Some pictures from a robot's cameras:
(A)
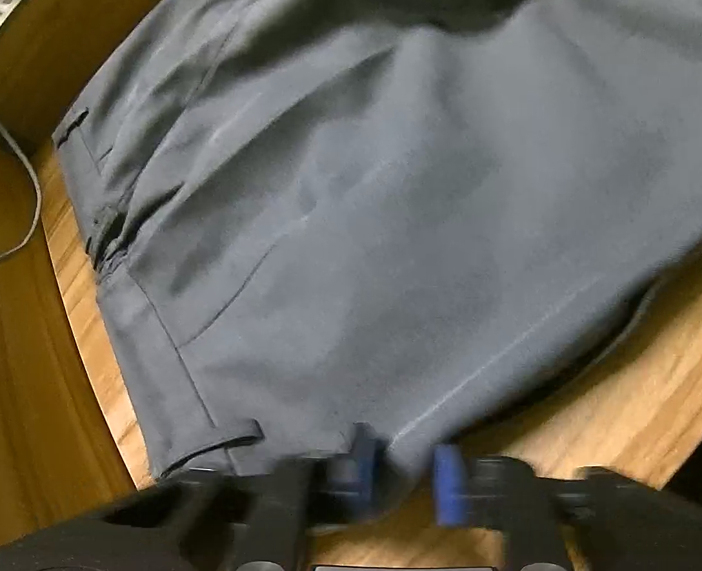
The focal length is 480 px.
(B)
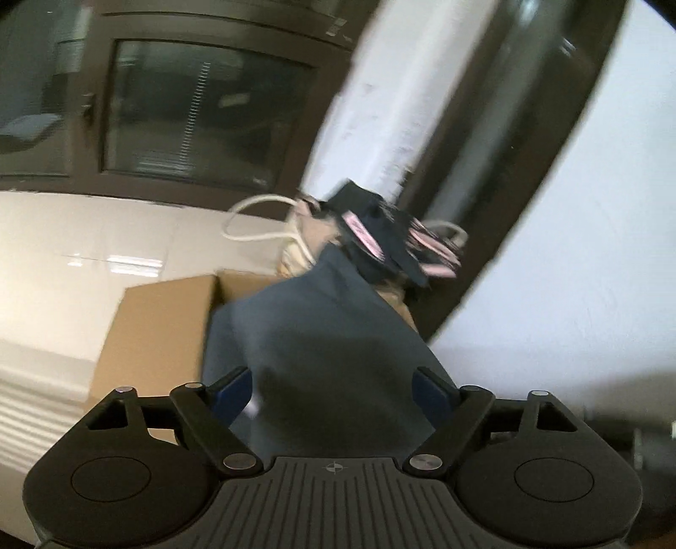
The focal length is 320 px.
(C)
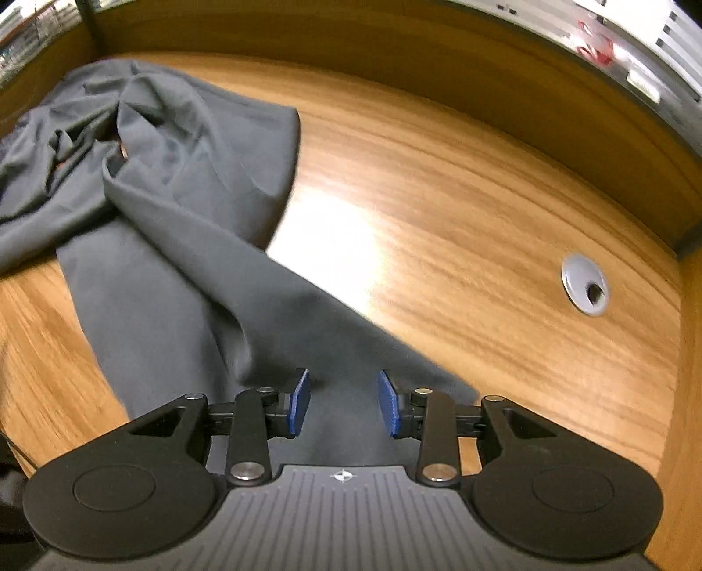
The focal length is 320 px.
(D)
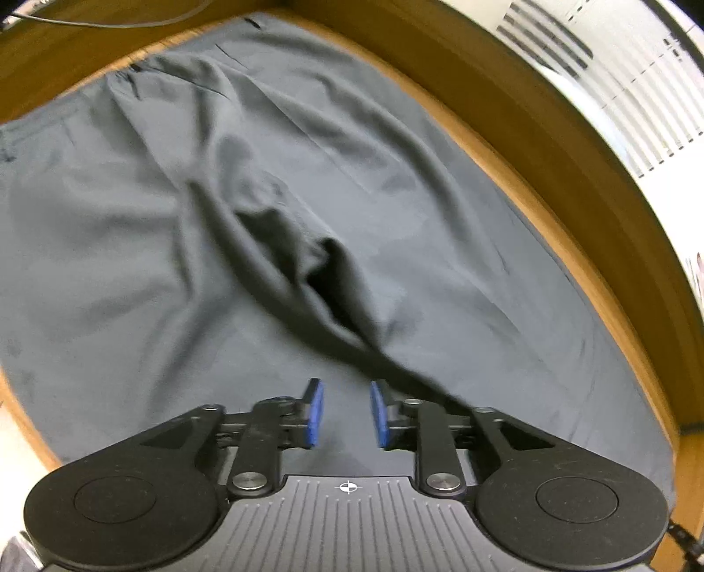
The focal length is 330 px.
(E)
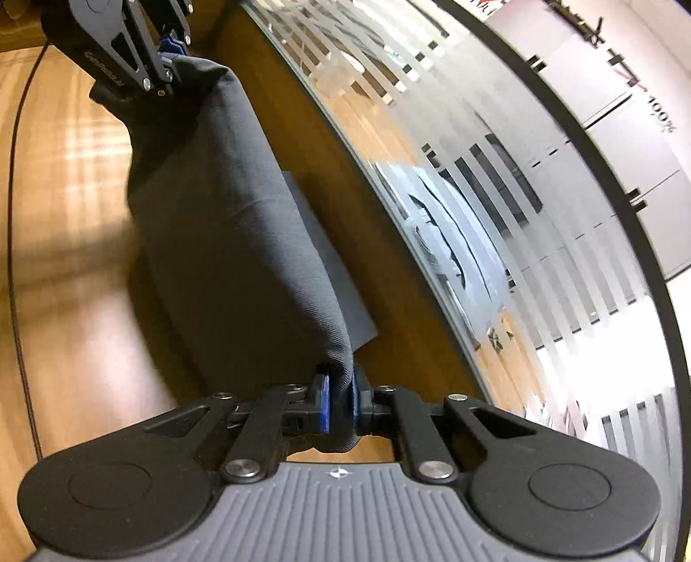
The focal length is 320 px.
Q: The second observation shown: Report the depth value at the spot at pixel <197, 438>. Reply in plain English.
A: Roughly 66 mm from the viewpoint.
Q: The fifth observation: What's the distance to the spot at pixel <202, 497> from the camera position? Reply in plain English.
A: Maybe 43 mm.
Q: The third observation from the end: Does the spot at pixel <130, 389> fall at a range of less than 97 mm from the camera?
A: No
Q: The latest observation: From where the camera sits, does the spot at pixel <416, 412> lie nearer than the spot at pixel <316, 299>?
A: Yes
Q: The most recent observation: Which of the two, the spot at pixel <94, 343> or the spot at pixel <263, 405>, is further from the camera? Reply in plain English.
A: The spot at pixel <94, 343>, I'd say.
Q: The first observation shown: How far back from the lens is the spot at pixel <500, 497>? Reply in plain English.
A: Its depth is about 79 mm.
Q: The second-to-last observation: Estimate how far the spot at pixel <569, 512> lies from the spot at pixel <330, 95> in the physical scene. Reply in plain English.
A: Straight line: 351 mm.
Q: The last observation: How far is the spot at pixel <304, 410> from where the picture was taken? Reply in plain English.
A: The depth is 92 mm.
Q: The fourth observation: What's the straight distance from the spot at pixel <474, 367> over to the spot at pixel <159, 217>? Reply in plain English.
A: Close to 254 mm.
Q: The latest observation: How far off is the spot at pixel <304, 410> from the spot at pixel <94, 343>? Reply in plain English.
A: approx 237 mm
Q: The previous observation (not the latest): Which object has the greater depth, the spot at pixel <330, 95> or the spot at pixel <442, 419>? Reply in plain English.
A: My answer is the spot at pixel <330, 95>.
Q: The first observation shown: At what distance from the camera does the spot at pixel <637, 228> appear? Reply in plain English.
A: Looks like 140 mm.
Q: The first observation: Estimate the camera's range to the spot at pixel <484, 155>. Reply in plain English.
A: The camera is 176 mm from the spot at pixel <484, 155>.
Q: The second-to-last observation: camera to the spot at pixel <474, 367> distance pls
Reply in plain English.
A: About 235 mm from the camera.
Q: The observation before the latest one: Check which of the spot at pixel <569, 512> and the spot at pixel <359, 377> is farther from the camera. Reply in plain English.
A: The spot at pixel <359, 377> is farther.
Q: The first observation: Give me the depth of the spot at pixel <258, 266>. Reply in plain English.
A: It's about 203 mm away.
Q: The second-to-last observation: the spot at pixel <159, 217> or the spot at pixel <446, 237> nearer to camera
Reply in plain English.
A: The spot at pixel <159, 217> is in front.
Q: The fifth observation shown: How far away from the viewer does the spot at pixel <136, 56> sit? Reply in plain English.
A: The depth is 141 mm.
